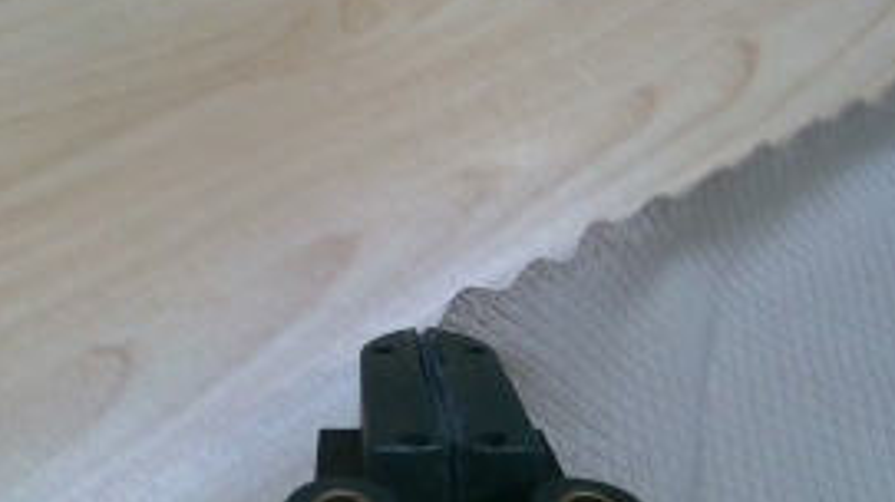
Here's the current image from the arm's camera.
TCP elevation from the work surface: 0.8 inches
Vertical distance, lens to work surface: 4.9 inches
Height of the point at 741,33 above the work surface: 0.0 inches
